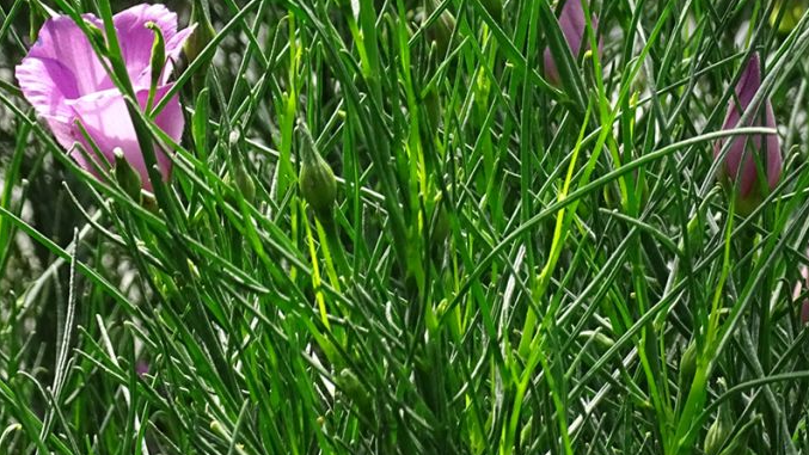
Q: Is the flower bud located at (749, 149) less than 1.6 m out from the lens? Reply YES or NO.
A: YES
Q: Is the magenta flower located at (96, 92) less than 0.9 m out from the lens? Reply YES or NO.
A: YES
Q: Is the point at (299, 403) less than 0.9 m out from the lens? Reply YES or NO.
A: YES
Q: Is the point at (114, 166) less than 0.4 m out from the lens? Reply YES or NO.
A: NO
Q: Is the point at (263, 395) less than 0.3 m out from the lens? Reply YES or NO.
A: NO
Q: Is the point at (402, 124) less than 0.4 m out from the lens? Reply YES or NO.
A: NO
